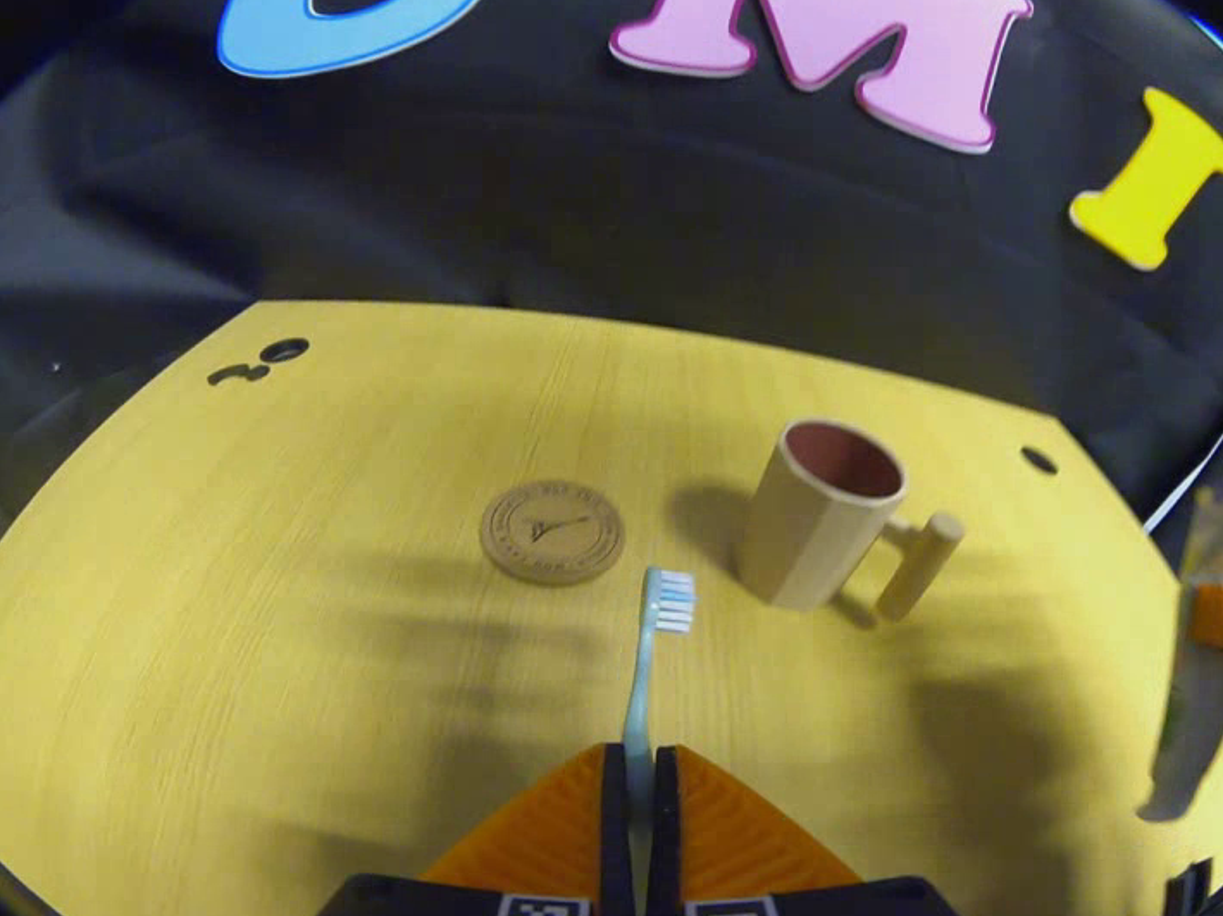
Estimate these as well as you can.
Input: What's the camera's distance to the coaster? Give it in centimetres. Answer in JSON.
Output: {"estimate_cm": 34.9}
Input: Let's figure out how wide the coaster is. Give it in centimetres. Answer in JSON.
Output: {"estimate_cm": 9.4}
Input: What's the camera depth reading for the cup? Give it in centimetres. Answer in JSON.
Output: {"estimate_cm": 27.3}
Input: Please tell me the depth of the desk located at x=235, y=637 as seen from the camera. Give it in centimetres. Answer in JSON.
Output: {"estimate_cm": 24.3}
